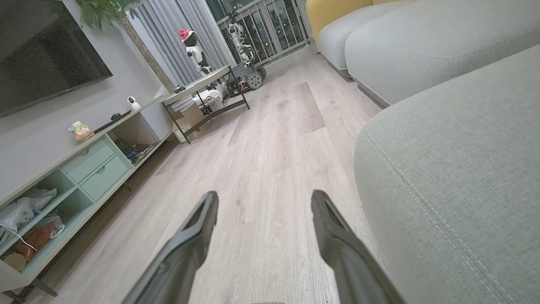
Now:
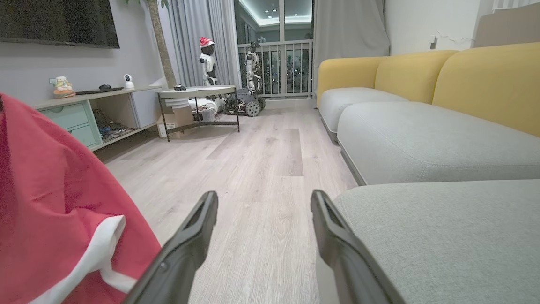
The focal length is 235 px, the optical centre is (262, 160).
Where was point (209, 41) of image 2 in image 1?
[189, 31]
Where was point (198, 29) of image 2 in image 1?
[174, 24]
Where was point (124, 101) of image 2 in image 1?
[136, 122]
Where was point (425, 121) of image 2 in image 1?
[436, 16]
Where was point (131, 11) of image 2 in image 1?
[108, 36]
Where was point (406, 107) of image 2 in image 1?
[410, 9]
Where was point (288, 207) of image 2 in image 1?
[320, 161]
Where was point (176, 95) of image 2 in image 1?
[178, 97]
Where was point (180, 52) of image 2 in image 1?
[167, 55]
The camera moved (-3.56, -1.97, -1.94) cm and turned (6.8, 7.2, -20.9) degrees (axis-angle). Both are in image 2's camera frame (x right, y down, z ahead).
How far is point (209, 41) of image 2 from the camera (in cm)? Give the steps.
Match in image 1: (189, 31)
Lens distortion: small
With the camera's turn undone = (189, 31) rotated by (-6.8, -7.2, 20.9) degrees = (207, 39)
Shift in x = 207 - 209 = -2 px, too small to triangulate
Estimated depth ≈ 318.4 cm
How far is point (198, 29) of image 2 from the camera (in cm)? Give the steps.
Match in image 1: (174, 24)
Lens distortion: small
With the camera's turn undone = (174, 24) rotated by (-6.8, -7.2, 20.9) degrees = (196, 27)
Shift in x = 196 - 198 = -2 px, too small to triangulate
Estimated depth ≈ 350.2 cm
